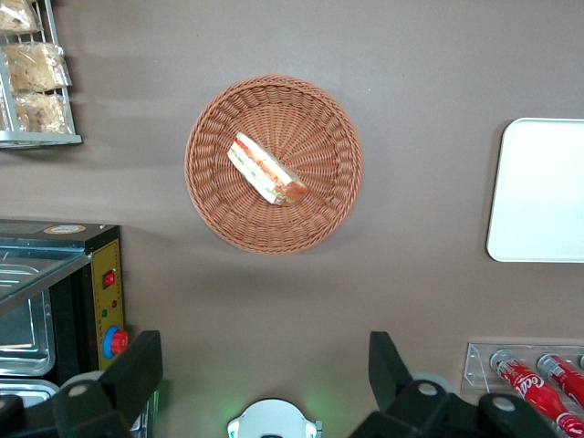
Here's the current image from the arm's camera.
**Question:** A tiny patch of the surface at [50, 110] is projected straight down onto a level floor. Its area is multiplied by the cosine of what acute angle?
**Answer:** 6 degrees

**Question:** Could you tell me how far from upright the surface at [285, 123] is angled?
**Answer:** 88 degrees

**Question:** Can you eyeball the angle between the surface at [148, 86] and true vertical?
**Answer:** 90 degrees

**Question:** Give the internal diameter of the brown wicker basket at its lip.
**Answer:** 27.5 cm

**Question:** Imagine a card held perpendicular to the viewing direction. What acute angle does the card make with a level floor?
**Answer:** 12 degrees

